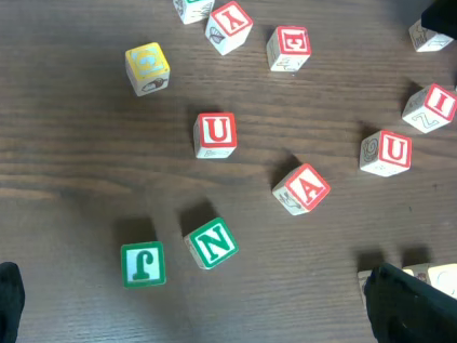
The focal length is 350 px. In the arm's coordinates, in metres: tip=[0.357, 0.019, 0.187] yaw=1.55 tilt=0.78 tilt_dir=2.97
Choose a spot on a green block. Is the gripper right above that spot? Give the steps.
Green block: pixel (142, 254)
Going straight down, the gripper lands at: (155, 278)
Offset right in the picture ≈ -0.010 m
Offset up in the picture ≈ 0.016 m
Picture right, in the arm's axes = (cos(yaw), sin(yaw)) = (cos(1.55), sin(1.55)) = (0.021, 1.000)
Picture up, in the arm's axes = (-sin(yaw), cos(yaw)) = (-1.000, 0.021)
Move = offset right × picture right + offset up × picture up = -0.010 × (0.021, 1.000) + 0.016 × (-1.000, 0.021) = (-0.016, -0.010) m
Goal = tip + move = (0.357, 0.019) + (-0.016, -0.010) = (0.341, 0.009) m
Length of the move = √((-0.016)² + (-0.010)²) = 0.019 m
Lined up (within 0.02 m)? 0.019 < 0.02, so yes
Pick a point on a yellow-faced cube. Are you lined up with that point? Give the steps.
Yellow-faced cube: pixel (144, 57)
Going straight down, the gripper lands at: (155, 278)
Offset right in the picture ≈ -0.017 m
Offset up in the picture ≈ 0.177 m
Picture right, in the arm's axes = (cos(yaw), sin(yaw)) = (cos(1.55), sin(1.55)) = (0.021, 1.000)
Picture up, in the arm's axes = (-sin(yaw), cos(yaw)) = (-1.000, 0.021)
Move = offset right × picture right + offset up × picture up = -0.017 × (0.021, 1.000) + 0.177 × (-1.000, 0.021) = (-0.177, -0.013) m
Goal = tip + move = (0.357, 0.019) + (-0.177, -0.013) = (0.180, 0.006) m
Length of the move = √((-0.177)² + (-0.013)²) = 0.177 m
Lined up (within 0.02 m)? 0.177 ≥ 0.02, so no
